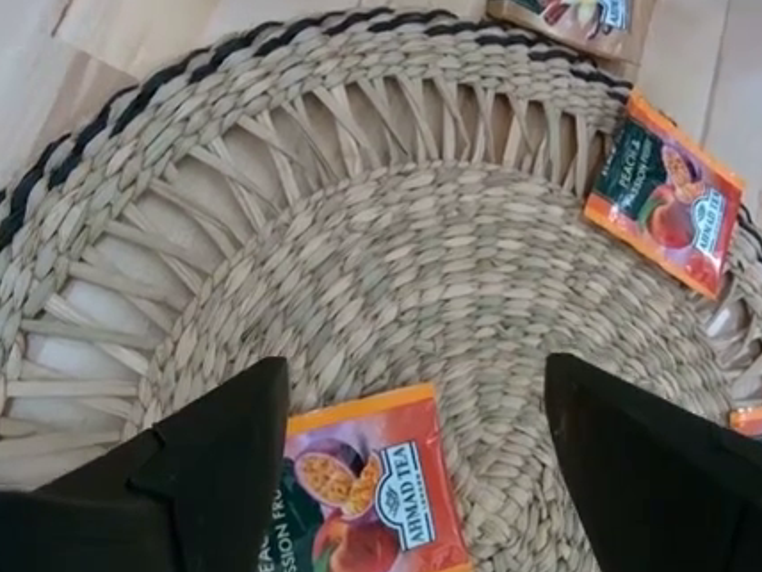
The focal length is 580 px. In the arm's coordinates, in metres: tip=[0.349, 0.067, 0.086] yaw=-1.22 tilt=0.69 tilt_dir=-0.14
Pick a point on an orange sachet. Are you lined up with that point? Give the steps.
Orange sachet: at (362, 492)
Going straight down, the gripper lands at: (310, 402)
Gap right in the image ≈ 0.016 m
Gap up in the image ≈ -0.028 m
Image right, in the arm's axes = (cos(yaw), sin(yaw)) = (cos(-1.22), sin(-1.22)) = (0.344, -0.939)
Image up, in the arm's axes = (-sin(yaw), cos(yaw)) = (0.939, 0.344)
Move = gap right * image right + gap up * image up = 0.016 * (0.344, -0.939) + (-0.028) * (0.939, 0.344) = (-0.021, -0.025) m
Goal = tip + move = (0.349, 0.067) + (-0.021, -0.025) = (0.328, 0.042) m
Distance to move = sqrt((-0.021)^2 + (-0.025)^2) = 0.033 m
Lined up (within 0.02 m)? 0.033 >= 0.02, so no
